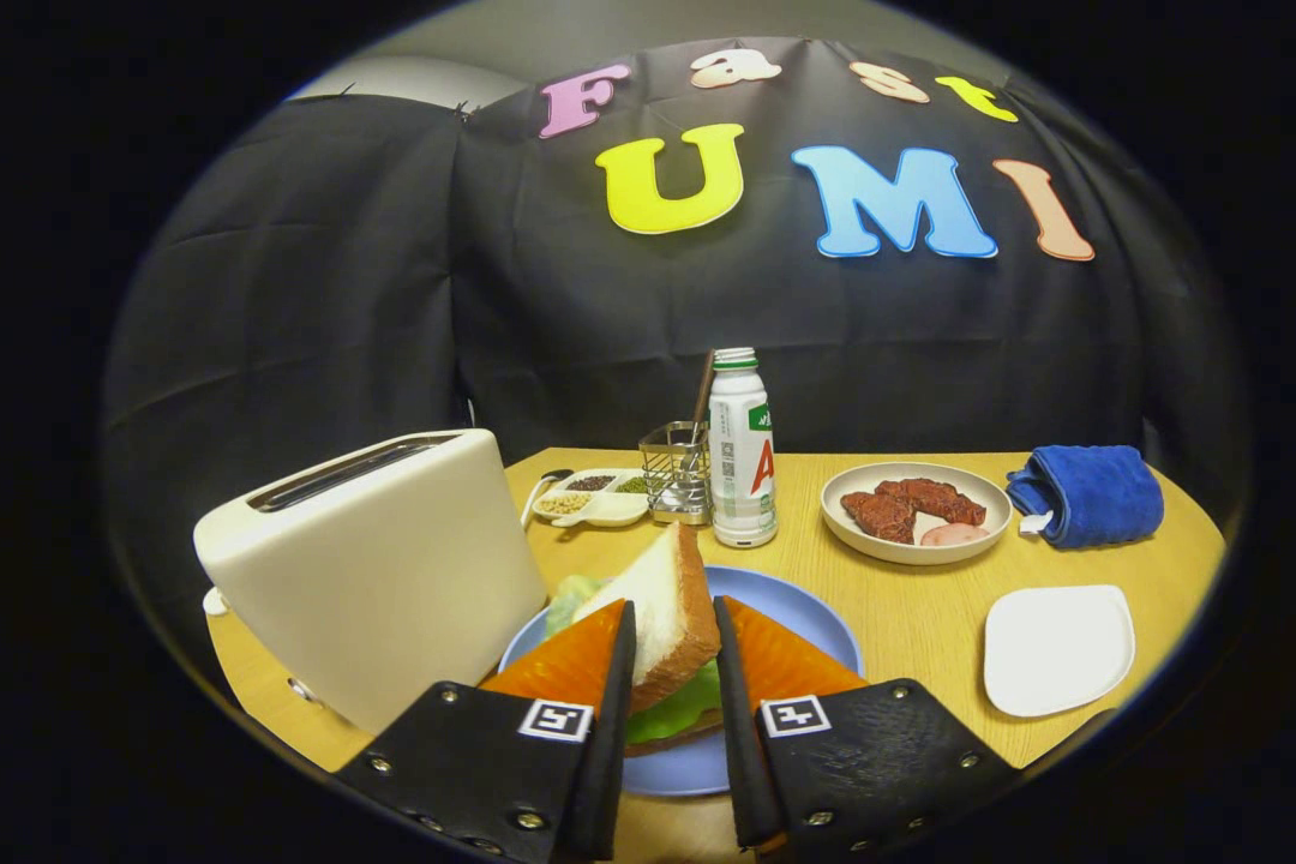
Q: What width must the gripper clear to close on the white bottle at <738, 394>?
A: Close to 2.1 inches.
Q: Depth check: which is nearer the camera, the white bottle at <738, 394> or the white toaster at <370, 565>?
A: The white toaster is closer to the camera.
